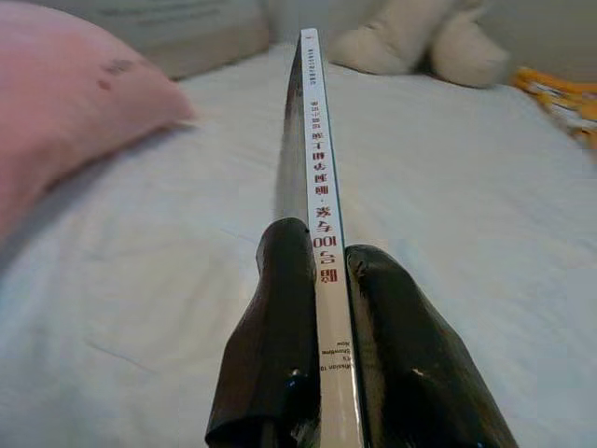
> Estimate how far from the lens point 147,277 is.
30.5 cm
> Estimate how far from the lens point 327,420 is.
6.9 cm
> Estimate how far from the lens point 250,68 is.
91.1 cm
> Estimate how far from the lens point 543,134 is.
76.9 cm
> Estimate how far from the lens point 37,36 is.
36.8 cm
